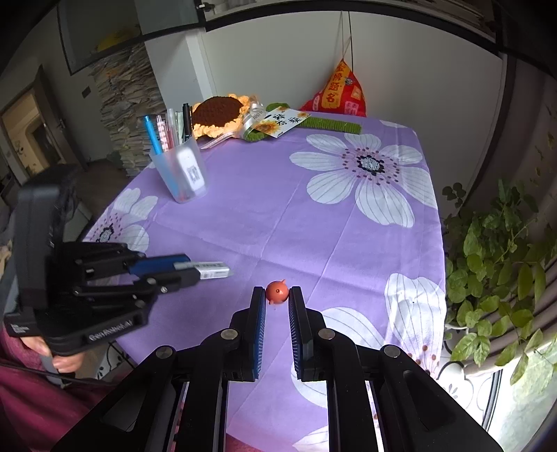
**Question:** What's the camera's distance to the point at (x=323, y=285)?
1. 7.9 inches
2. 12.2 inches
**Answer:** 1. 7.9 inches

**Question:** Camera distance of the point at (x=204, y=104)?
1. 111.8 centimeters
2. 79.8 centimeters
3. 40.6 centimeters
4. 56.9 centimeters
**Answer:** 3. 40.6 centimeters

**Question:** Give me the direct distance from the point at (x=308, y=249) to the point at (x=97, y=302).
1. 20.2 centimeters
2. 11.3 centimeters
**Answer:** 1. 20.2 centimeters

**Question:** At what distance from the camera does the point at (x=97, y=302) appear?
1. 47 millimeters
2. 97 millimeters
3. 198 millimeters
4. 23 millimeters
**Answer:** 2. 97 millimeters

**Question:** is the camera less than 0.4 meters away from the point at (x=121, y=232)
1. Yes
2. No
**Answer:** 1. Yes

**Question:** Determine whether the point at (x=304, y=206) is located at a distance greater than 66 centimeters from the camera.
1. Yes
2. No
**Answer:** 2. No

